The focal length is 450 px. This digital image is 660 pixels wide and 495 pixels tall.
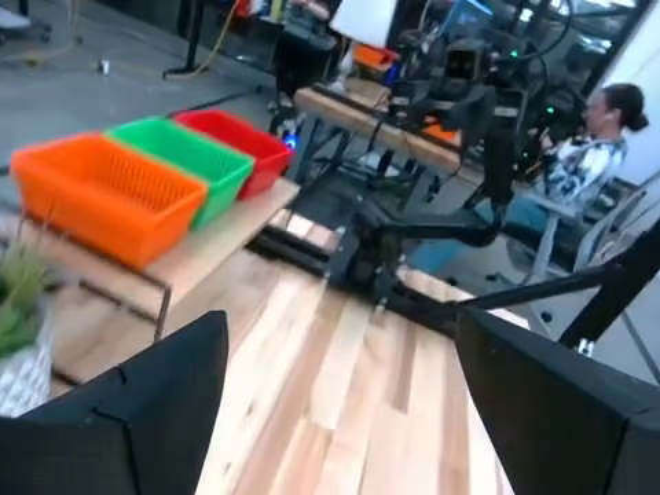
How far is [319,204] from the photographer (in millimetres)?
2911

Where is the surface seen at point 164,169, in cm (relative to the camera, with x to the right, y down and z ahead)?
(-18.4, -8.6, 48.2)

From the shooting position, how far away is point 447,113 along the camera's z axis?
2.033 feet

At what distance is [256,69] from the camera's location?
4869 mm

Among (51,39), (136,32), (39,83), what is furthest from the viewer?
(136,32)

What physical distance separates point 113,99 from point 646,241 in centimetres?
387.0

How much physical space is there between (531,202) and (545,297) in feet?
6.073

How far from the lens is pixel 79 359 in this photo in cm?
49.1

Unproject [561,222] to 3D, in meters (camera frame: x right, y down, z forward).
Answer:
(1.197, -0.131, 2.386)

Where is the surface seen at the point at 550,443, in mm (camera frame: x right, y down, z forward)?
(36, 32, 74)

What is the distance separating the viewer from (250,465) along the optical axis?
1.530 feet

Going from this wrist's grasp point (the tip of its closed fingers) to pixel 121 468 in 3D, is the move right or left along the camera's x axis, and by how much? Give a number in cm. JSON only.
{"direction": "left", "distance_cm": 3.0}

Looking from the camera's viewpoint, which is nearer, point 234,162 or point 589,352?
point 234,162

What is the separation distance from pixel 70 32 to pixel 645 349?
595.0cm

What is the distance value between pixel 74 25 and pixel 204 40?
152.2 cm

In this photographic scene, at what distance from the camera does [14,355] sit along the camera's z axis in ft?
1.082

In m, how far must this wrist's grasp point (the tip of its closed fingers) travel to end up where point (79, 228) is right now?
0.377

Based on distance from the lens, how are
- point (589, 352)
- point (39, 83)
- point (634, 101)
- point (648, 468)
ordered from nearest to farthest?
1. point (648, 468)
2. point (589, 352)
3. point (634, 101)
4. point (39, 83)

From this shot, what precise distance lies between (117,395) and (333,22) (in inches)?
91.65

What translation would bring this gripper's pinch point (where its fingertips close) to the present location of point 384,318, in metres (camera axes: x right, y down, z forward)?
(0.090, 0.104, 0.680)

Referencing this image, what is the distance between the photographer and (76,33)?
461.0cm

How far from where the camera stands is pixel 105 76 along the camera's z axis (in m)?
3.976

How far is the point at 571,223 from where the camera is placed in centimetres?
235.0

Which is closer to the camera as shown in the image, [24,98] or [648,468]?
[648,468]

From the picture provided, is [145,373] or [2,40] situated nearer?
[145,373]

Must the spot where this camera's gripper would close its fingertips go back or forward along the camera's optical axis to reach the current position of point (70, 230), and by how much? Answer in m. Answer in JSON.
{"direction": "forward", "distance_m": 0.294}

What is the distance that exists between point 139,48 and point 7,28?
1.420 metres
